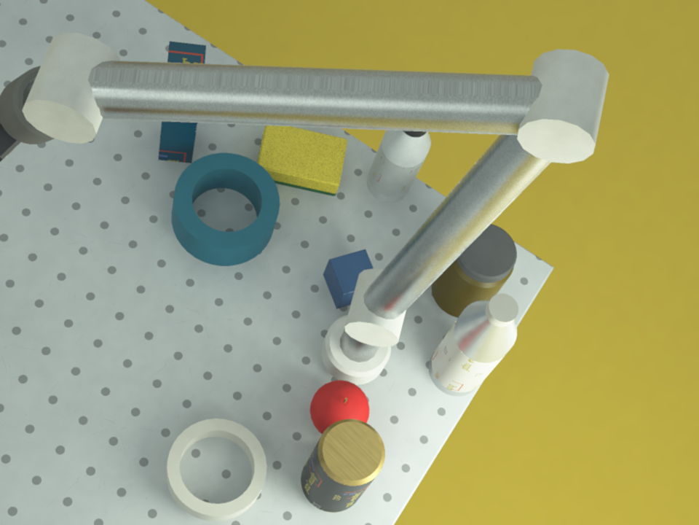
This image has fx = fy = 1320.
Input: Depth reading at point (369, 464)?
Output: 4.1 ft
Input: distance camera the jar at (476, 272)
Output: 4.5 ft
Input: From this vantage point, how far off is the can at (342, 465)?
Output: 4.1 ft
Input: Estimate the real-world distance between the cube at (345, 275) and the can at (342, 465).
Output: 0.8 ft
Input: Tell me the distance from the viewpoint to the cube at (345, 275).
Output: 4.7 ft
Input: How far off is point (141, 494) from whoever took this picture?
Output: 4.4 ft
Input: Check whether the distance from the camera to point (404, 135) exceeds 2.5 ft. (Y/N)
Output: Y
